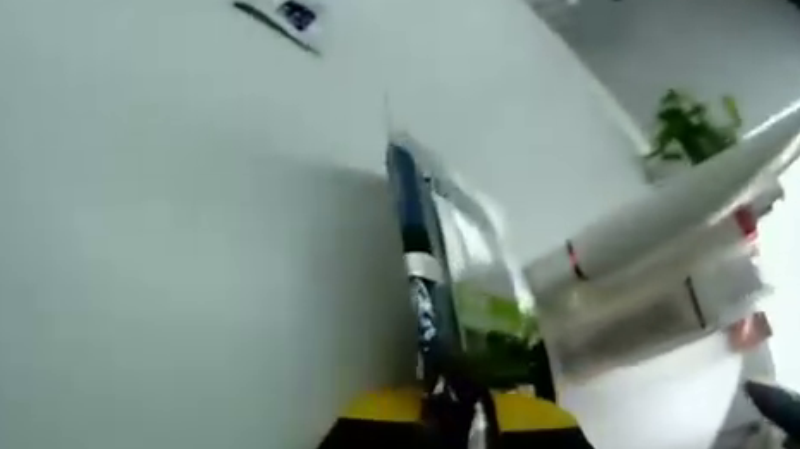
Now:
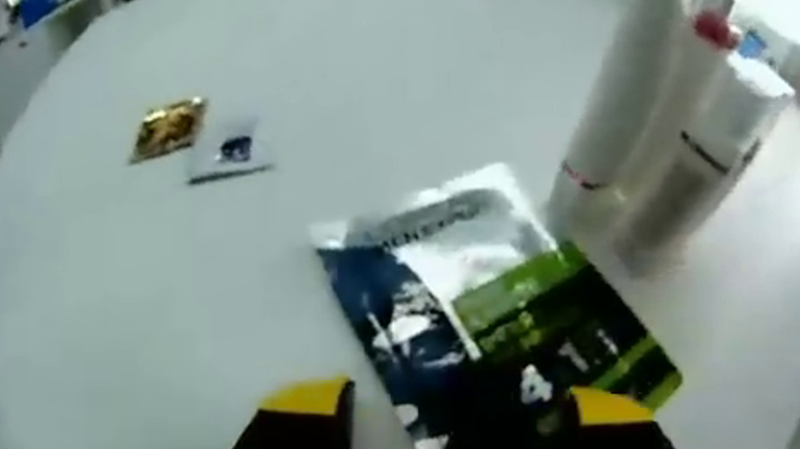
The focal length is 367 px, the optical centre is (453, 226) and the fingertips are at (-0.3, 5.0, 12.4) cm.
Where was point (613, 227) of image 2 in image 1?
[562, 325]
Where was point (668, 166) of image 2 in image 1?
[657, 296]
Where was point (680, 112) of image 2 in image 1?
[686, 263]
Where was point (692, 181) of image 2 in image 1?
[663, 320]
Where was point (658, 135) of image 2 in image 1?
[661, 267]
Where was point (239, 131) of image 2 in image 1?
[308, 3]
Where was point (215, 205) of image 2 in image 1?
[245, 41]
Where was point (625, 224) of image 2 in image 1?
[579, 327]
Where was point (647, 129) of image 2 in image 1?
[656, 258]
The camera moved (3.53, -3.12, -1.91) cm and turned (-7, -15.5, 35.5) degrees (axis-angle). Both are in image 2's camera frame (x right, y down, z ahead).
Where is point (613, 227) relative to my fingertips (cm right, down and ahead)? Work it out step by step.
Match in image 1: (562, 325)
Lens distortion: small
Corrected for the turn = (562, 325) rotated by (7, 15.5, -35.5) degrees = (704, 168)
Shift in x = 704 − 613 = 91 px
Pixels from centre = 704 − 453 = 251 px
Depth = (focal length × move right − pixels from centre × move ahead) ÷ shift = (367 × 3.53 − 251 × (-1.91)) ÷ 91 = (1295.51 − (-479.41)) ÷ 91 = 1774.92 ÷ 91 = 19.5 cm
Right of the camera ≈ 9.1 cm
Down from the camera ≈ 0.1 cm
Offset = (right, down, depth) − fingertips = (9.1, 0.1, 19.5) − (-0.3, 5.0, 12.4) = (9.4, -4.9, 7.1) cm
Between the fingers? no
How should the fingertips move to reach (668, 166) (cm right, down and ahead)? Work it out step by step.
Match in image 1: (657, 296)
Lens distortion: large, but it mostly cancels out here
Corrected for the turn = (657, 296) rotated by (7, 15.5, -35.5) degrees = (799, 67)
Shift in x = 799 − 668 = 131 px
Pixels from centre = 799 − 453 = 346 px
Depth = (focal length × move right − pixels from centre × move ahead) ÷ shift = (367 × 3.53 − 346 × (-1.91)) ÷ 131 = (1295.51 − (-660.86)) ÷ 131 = 1956.37 ÷ 131 = 14.9 cm
Right of the camera ≈ 10.0 cm
Down from the camera ≈ -2.9 cm
Offset = (right, down, depth) − fingertips = (10.0, -2.9, 14.9) − (-0.3, 5.0, 12.4) = (10.3, -7.9, 2.5) cm
Between the fingers? no
